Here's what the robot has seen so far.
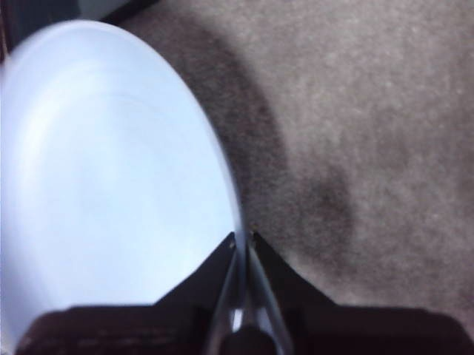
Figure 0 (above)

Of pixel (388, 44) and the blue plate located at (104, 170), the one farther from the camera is the blue plate located at (104, 170).
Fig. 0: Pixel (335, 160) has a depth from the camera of 12.0 centimeters.
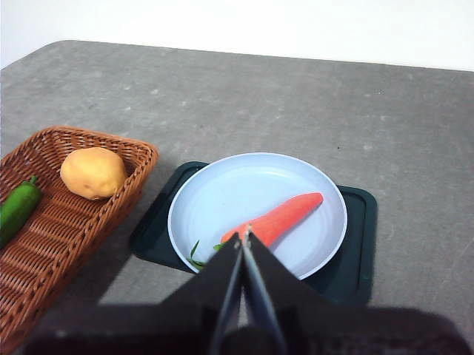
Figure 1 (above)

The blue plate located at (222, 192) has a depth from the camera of 42.0 centimeters.
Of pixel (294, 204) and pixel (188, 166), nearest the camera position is pixel (294, 204).
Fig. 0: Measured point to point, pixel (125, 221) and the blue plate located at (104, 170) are 2.9 centimeters apart.
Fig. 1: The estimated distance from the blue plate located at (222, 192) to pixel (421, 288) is 23.7 centimeters.
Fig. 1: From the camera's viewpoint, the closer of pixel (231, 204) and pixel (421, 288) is pixel (421, 288).
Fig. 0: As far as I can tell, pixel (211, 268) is 9.8 centimeters from the camera.
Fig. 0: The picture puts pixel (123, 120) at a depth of 16.7 centimeters.
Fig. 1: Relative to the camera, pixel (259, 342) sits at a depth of 7.7 centimeters.
